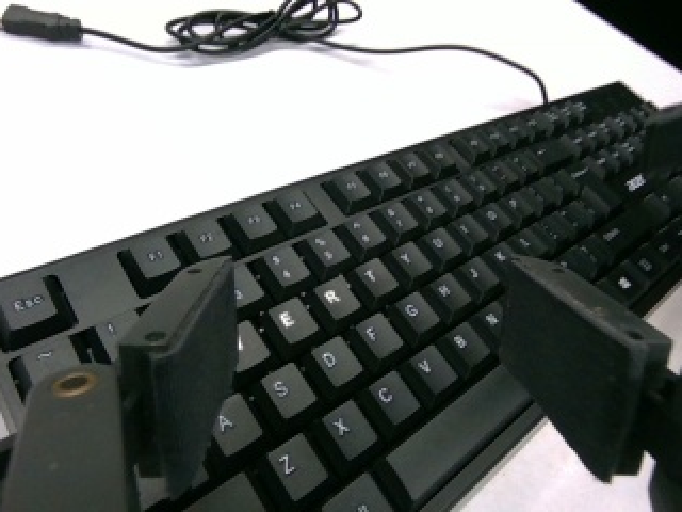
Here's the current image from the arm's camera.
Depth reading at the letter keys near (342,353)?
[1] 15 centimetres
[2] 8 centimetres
[1]
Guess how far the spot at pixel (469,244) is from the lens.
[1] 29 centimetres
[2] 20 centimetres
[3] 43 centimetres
[2]
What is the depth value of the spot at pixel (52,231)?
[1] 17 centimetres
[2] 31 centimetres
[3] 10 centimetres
[1]
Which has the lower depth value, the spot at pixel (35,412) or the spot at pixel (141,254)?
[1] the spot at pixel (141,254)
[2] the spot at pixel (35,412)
[2]
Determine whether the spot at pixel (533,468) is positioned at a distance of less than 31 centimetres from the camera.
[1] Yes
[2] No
[1]
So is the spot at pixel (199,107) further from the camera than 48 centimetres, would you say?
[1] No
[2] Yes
[1]
